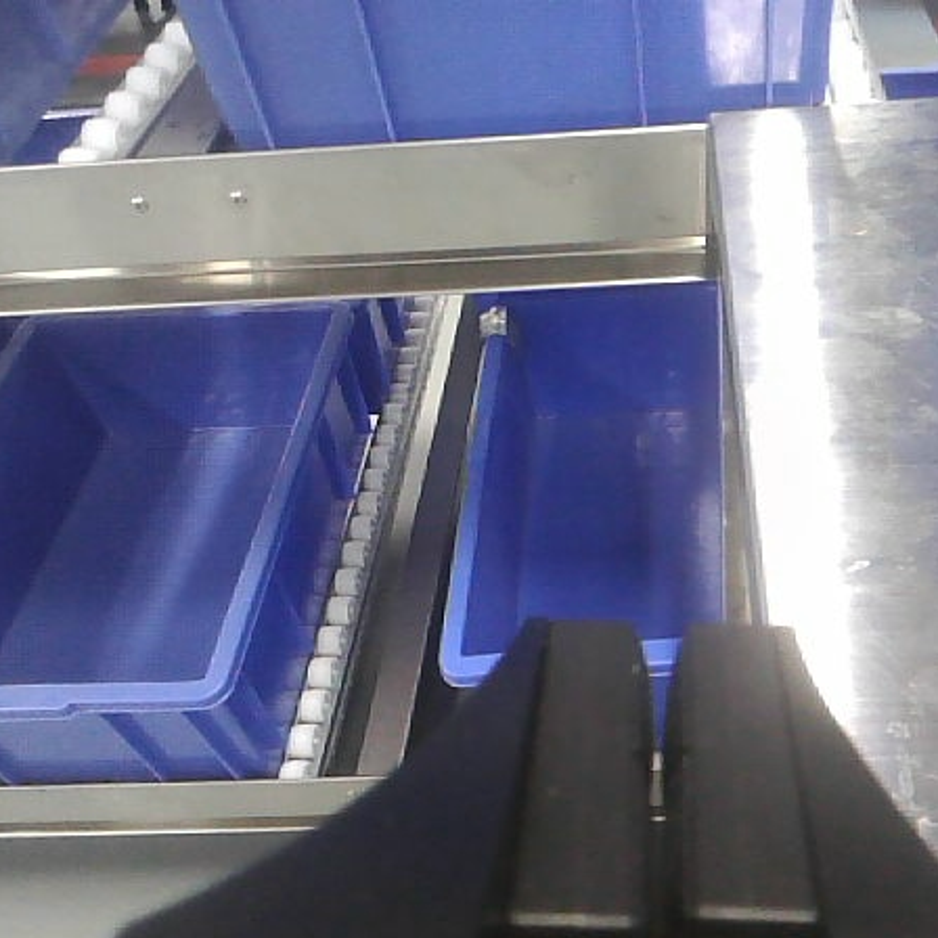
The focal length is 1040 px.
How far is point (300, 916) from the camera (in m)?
0.067
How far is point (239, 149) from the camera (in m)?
0.557
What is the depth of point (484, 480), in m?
0.885
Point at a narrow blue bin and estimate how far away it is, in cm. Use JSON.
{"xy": [172, 455], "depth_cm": 113.5}
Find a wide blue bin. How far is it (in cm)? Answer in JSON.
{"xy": [302, 72], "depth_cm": 52.2}
